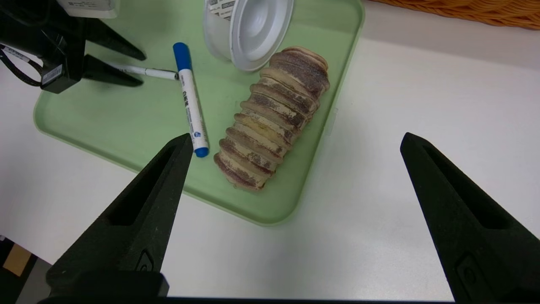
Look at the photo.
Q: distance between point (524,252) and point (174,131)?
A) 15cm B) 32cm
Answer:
B)
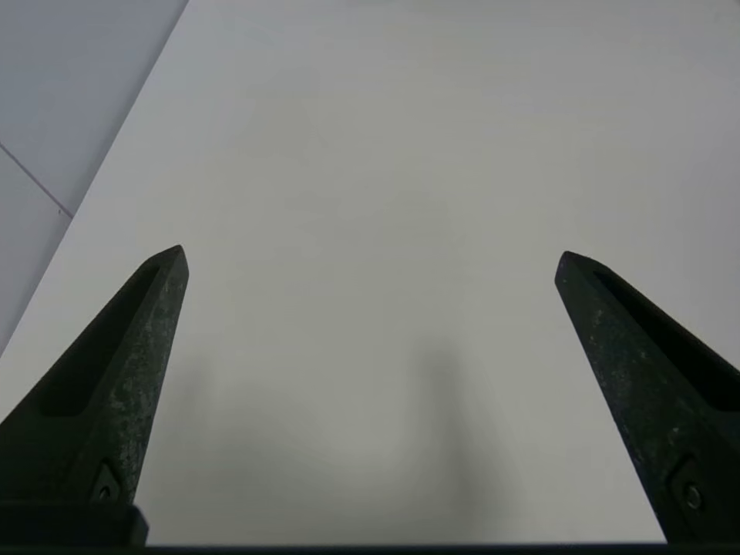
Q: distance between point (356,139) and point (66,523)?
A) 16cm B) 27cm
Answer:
B)
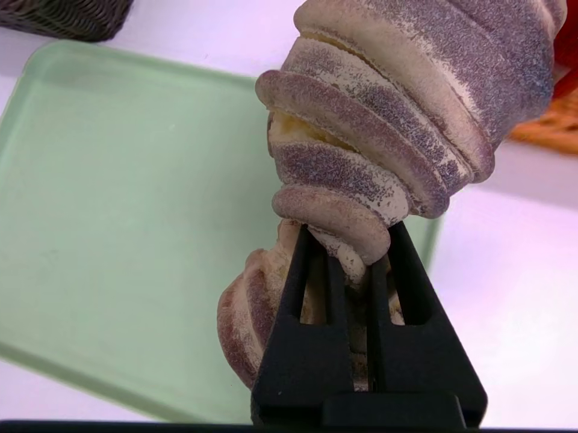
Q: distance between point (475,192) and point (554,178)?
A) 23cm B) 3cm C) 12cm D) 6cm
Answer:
D)
